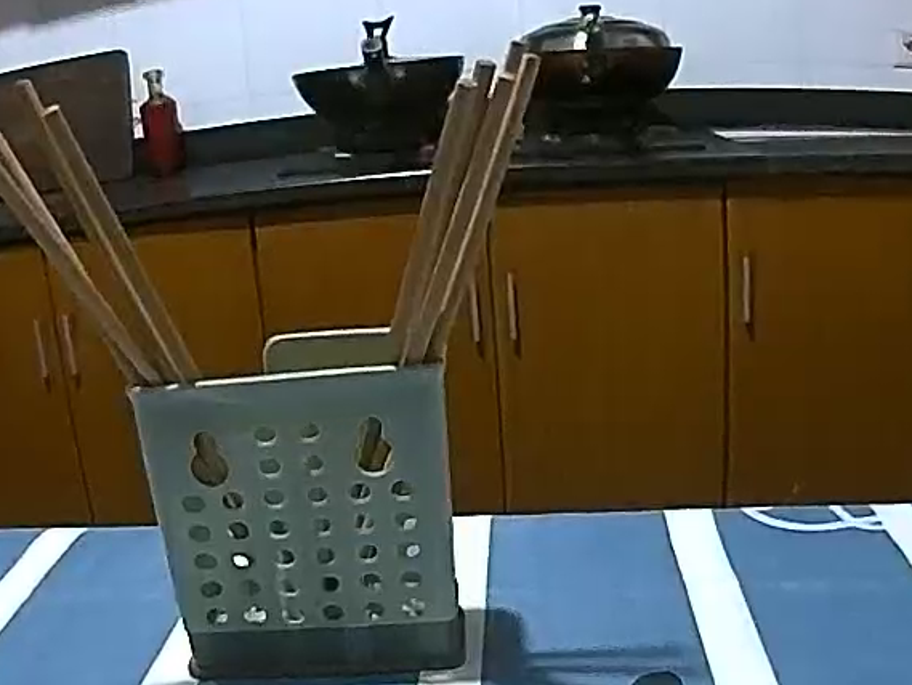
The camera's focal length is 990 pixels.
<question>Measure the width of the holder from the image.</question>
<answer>12.7 cm</answer>
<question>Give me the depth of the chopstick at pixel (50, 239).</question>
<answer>37.0 cm</answer>
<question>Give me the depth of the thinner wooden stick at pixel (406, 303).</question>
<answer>38.4 cm</answer>
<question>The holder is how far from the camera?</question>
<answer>41.4 cm</answer>
